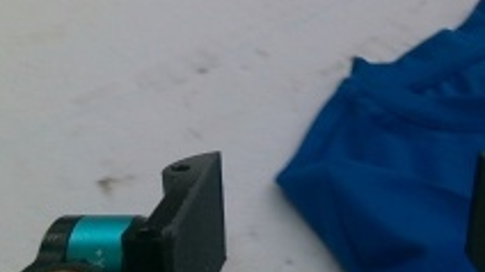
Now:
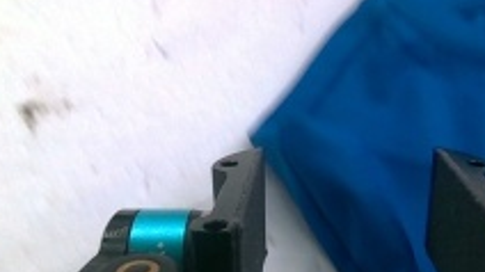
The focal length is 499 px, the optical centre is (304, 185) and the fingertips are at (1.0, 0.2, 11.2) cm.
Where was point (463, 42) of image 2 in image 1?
[417, 112]
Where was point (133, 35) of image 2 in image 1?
[172, 124]
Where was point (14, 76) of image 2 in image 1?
[92, 160]
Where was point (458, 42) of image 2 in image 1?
[414, 112]
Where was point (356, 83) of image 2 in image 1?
[341, 148]
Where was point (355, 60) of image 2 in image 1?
[338, 131]
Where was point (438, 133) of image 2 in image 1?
[405, 179]
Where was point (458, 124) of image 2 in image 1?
[420, 172]
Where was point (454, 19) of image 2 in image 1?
[408, 94]
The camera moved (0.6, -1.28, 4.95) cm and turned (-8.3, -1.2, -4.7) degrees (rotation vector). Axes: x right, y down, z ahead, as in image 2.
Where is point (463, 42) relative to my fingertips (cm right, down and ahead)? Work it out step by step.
Same point in image 1: (417, 112)
Lens distortion: small
Corrected for the turn = (417, 112) rotated by (8.3, 1.2, 4.7) degrees = (441, 46)
Shift in x = 441 − 463 = -22 px
Pixels from centre = 441 − 304 = 137 px
Depth = (focal length × move right − pixels from centre × move ahead) / shift = (499 × 0.6 − 137 × 4.95) / (-22) = (299.4 − 678.15) / (-22) = -378.75 / (-22) = 17.2 cm
Right of the camera = (x − centre x) × depth / focal length = (463 − 304) × 17.2 / 499 = 5.5 cm
Down from the camera = (y − centre y) × depth / focal length = (42 − 185) × 17.2 / 499 = -4.9 cm
Offset = (right, down, depth) − fingertips = (5.5, -4.9, 17.2) − (1.0, 0.2, 11.2) = (4.5, -5.1, 6.0) cm
Between the fingers? no
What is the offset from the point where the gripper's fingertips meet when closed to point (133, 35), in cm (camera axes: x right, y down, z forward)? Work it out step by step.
Same point in image 1: (172, 124)
Lens distortion: small
Corrected for the turn = (172, 124) rotated by (8.3, 1.2, 4.7) degrees = (188, 39)
Shift in x = 188 − 133 = 55 px
Pixels from centre = 188 − 304 = -116 px
Depth = (focal length × move right − pixels from centre × move ahead) / shift = (499 × 0.6 − (-116) × 4.95) / 55 = (299.4 − (-574.2)) / 55 = 873.6 / 55 = 15.9 cm
Right of the camera = (x − centre x) × depth / focal length = (133 − 304) × 15.9 / 499 = -5.4 cm
Down from the camera = (y − centre y) × depth / focal length = (35 − 185) × 15.9 / 499 = -4.8 cm
Offset = (right, down, depth) − fingertips = (-5.4, -4.8, 15.9) − (1.0, 0.2, 11.2) = (-6.4, -5.0, 4.7) cm
Between the fingers? no
